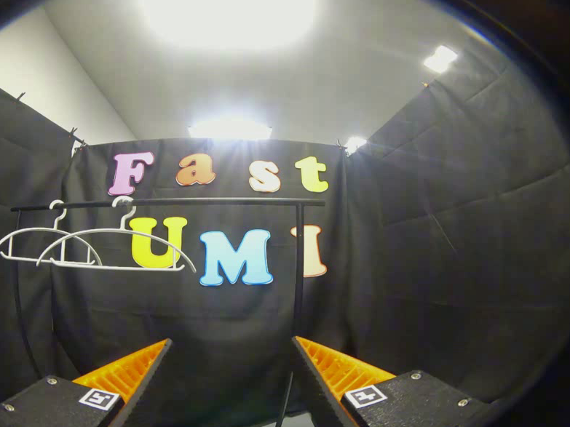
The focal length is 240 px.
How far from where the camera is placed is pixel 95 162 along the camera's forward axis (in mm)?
1094

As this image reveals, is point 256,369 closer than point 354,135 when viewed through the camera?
Yes

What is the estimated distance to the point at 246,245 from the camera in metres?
1.11

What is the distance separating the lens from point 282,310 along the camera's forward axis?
998 mm

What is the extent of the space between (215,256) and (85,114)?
7.706 ft

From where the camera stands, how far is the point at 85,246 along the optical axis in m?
0.87

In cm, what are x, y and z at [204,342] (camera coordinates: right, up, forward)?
(-32.9, -65.2, 84.2)

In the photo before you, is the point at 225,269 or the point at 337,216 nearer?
the point at 225,269

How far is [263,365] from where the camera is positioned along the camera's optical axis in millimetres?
860

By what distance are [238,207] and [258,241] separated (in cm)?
23.0

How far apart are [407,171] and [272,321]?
3.209 feet

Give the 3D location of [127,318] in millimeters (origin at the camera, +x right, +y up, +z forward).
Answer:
(-701, -547, 785)

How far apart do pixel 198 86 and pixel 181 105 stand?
43.4 centimetres

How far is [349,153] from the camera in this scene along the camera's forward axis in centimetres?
148.2

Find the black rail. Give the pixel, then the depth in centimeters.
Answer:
[217,201], 49.6 centimeters

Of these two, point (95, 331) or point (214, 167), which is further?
point (214, 167)

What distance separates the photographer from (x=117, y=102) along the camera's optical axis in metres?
2.06

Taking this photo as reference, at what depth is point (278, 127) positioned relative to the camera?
10.253ft
